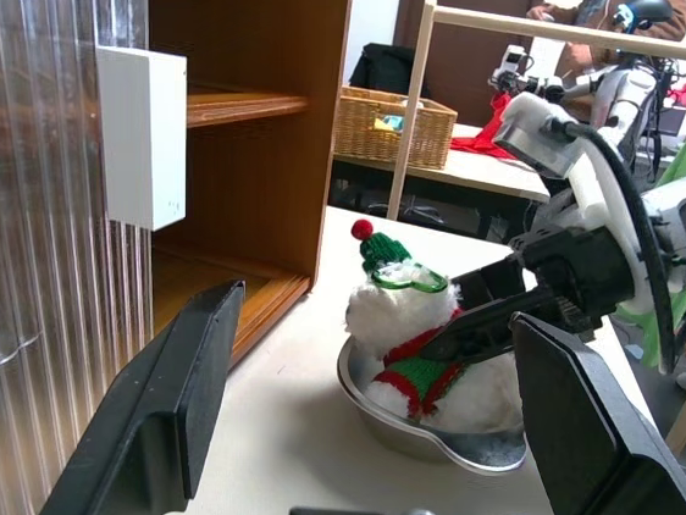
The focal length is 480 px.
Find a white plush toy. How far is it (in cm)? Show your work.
Position in the image: (405, 300)
Edges: (377, 404), (458, 299)
Apparent size = sqrt((458 - 377)^2 + (404 - 299)^2) = 133 px
Physical size ≈ 7.4 cm
Depth = focal length * physical size / apparent size = 480 * 7.4 / 133 = 26.7 cm
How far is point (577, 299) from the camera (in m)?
0.243
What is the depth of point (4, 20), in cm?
12.0
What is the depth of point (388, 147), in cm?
100.7
